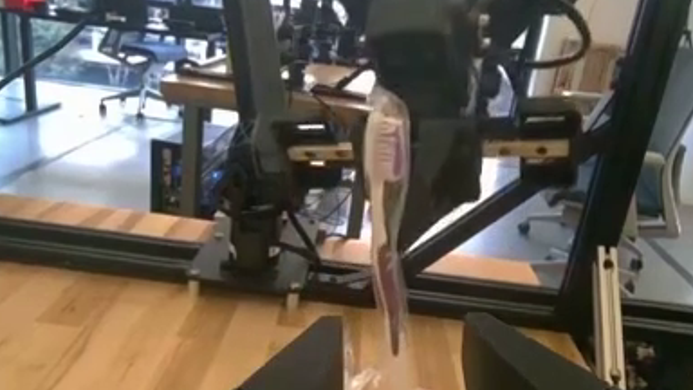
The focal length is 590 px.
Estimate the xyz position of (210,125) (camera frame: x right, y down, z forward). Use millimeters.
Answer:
(-490, -247, 2140)

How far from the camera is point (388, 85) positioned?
358 millimetres

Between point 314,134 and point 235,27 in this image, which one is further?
point 235,27

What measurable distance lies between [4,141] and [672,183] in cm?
375.0

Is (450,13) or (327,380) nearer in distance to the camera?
(327,380)

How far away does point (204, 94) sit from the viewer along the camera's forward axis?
1.87 m

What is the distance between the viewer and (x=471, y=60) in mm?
348

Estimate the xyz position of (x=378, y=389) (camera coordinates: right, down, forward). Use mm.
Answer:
(28, 169, 498)

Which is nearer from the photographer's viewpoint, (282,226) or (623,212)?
(623,212)

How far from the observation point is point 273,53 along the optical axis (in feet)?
1.97

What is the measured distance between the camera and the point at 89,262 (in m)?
0.65

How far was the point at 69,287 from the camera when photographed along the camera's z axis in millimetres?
606

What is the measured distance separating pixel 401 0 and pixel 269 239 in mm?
351

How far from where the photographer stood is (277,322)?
0.59 m

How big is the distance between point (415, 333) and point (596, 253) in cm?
20.6

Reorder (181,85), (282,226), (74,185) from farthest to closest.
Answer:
(74,185) → (181,85) → (282,226)

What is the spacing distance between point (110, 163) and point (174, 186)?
137.6 centimetres

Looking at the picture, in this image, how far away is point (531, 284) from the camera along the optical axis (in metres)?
0.71

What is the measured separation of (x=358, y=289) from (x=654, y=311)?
0.35 meters

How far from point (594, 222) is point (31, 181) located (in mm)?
3184

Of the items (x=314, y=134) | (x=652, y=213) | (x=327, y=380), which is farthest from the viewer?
(x=652, y=213)

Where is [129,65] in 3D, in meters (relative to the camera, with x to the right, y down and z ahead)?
(-1.607, -0.948, 4.414)

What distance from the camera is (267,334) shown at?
56.7 cm
